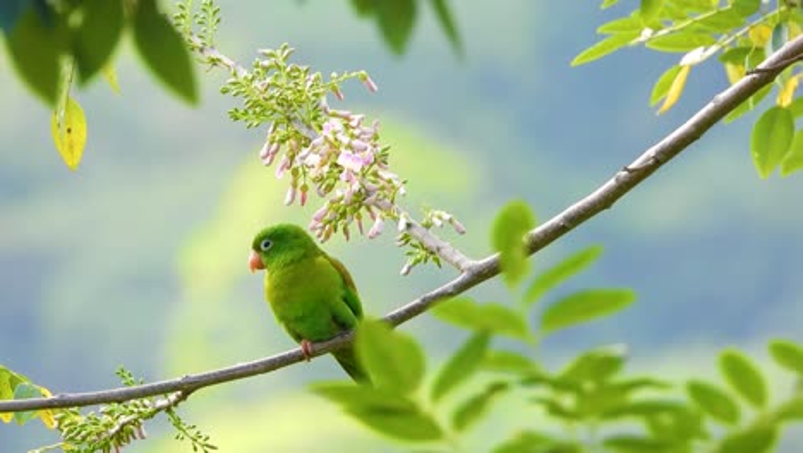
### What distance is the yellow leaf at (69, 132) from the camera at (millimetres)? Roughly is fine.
Depth: 1316mm.

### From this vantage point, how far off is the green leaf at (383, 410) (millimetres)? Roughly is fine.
Depth: 935mm.

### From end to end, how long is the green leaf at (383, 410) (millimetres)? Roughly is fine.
It's 60mm long.

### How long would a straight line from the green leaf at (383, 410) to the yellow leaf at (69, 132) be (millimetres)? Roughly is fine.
Approximately 454mm.

